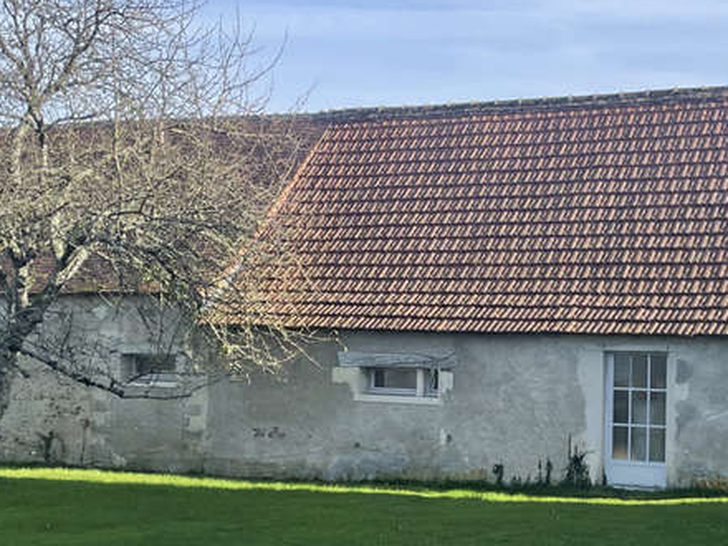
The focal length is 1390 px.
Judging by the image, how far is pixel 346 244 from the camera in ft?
73.8

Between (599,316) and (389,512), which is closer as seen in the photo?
(389,512)

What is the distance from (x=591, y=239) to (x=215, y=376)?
6301 mm

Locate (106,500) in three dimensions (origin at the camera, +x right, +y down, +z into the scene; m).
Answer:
(-3.22, 2.86, 17.60)

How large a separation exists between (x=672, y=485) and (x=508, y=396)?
2693 mm

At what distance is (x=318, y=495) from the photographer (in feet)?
60.8

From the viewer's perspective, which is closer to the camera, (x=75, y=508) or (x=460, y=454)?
(x=75, y=508)

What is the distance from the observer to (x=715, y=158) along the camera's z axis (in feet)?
69.2

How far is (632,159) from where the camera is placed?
2173 centimetres

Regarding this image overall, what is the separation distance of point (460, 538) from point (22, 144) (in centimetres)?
885

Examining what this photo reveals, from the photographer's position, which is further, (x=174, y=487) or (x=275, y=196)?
(x=275, y=196)

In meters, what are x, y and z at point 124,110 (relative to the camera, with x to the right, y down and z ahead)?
(-3.26, -2.22, 19.43)

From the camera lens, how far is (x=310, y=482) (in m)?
21.1

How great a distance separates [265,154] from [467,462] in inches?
277

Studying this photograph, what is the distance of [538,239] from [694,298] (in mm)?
2902

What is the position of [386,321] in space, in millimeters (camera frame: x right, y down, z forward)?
(338, 726, 20548)

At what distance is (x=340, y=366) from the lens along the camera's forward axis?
69.7ft

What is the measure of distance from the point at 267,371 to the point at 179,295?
2.39 meters

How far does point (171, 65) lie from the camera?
1962 cm

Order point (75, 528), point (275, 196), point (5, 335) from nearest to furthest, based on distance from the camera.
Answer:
point (75, 528) < point (5, 335) < point (275, 196)

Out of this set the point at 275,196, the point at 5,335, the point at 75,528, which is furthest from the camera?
the point at 275,196

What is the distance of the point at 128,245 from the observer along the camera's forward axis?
61.5 ft

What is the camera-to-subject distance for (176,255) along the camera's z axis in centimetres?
1915
